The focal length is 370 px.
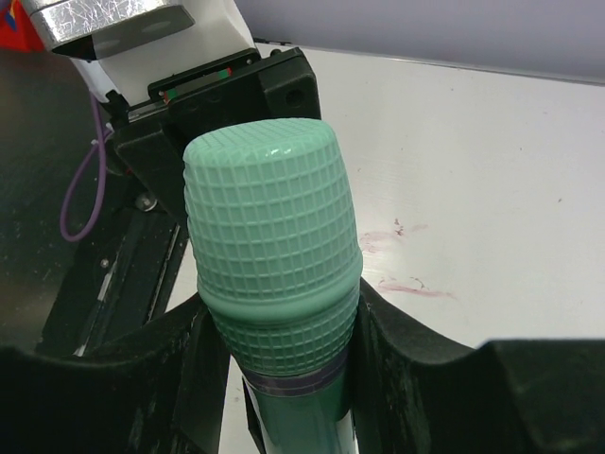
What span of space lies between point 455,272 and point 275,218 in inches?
18.00

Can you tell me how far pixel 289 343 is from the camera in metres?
0.091

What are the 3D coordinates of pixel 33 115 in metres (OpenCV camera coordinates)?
(-0.441, -0.184, 0.595)

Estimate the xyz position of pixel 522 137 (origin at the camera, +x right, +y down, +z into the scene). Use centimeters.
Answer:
(33.0, -13.9, 55.9)

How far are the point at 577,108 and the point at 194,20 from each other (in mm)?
653

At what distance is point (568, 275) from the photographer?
477mm

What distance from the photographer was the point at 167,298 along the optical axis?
18.98 inches

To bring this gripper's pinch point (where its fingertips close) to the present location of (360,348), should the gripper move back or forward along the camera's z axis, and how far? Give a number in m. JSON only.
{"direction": "back", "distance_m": 0.049}

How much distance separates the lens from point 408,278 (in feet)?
1.582

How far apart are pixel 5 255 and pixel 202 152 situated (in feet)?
1.911

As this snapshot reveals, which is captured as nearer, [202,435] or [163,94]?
[202,435]

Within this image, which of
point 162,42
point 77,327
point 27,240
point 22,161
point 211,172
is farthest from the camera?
point 22,161

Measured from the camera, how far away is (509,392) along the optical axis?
1.33 inches

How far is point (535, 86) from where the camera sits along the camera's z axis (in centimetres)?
59.5

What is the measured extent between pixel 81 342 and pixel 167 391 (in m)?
0.476

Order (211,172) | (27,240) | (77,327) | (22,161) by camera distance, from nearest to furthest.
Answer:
(211,172)
(77,327)
(27,240)
(22,161)

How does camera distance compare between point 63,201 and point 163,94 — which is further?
point 63,201

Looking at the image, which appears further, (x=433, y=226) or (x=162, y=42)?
(x=433, y=226)

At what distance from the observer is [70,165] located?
1.831ft

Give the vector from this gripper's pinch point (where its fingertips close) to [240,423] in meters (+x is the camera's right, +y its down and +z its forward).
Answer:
(-0.068, 0.203, 0.274)

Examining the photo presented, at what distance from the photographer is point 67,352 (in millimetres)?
456

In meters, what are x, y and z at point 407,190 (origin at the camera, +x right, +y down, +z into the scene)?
(0.147, -0.055, 0.530)

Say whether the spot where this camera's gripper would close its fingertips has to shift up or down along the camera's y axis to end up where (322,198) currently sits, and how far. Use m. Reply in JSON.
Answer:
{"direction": "up", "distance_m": 0.026}

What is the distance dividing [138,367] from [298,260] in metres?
0.037

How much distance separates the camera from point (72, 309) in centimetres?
47.6

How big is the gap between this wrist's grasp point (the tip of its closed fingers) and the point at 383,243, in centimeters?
36.9

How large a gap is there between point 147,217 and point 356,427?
1.582ft
